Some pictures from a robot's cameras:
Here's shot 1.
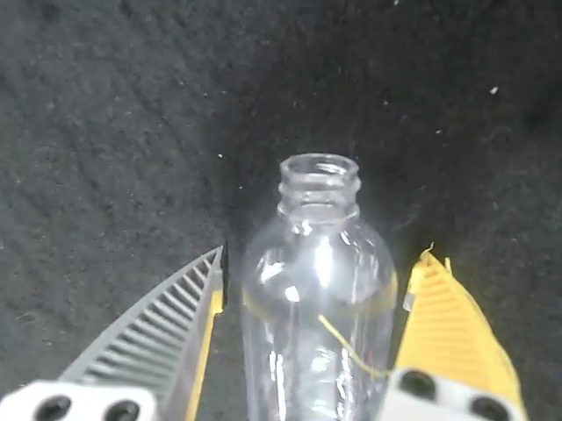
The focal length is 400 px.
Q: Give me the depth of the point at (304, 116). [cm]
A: Around 11.6cm
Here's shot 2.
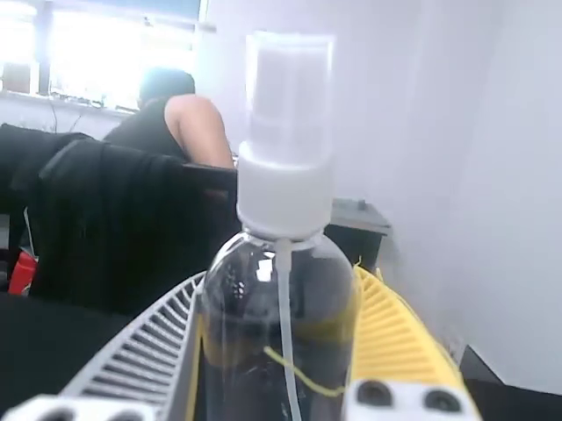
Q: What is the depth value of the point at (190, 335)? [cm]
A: Around 10.0cm
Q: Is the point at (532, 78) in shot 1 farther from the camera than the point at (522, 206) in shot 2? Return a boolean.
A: False
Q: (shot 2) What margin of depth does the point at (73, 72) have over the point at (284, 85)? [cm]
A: Around 187.5cm
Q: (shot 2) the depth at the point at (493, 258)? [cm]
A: Around 132.0cm
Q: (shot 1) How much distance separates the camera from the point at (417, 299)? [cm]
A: Around 10.5cm
